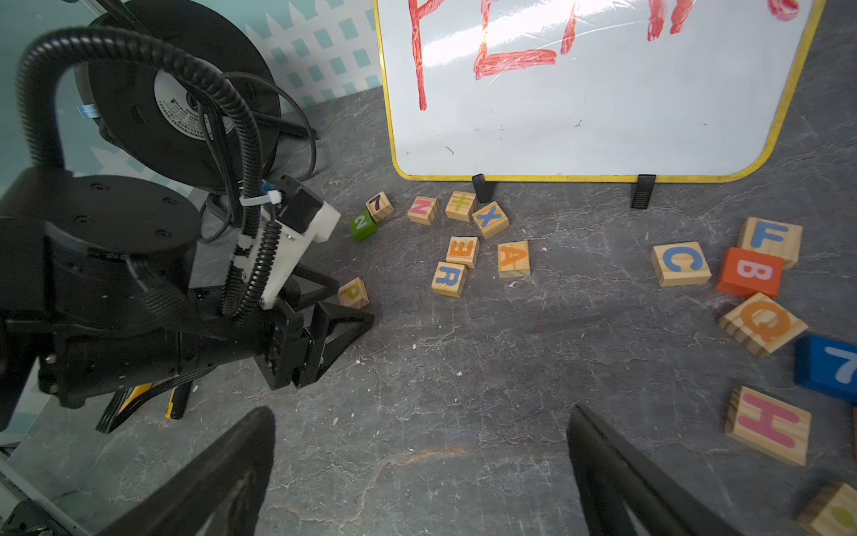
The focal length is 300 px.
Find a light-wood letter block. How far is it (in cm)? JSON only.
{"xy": [680, 263], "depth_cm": 23.8}
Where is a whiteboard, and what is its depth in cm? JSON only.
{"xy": [567, 90], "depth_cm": 27.7}
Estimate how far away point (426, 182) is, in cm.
41.1
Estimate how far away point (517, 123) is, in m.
0.31
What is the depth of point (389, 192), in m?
0.43
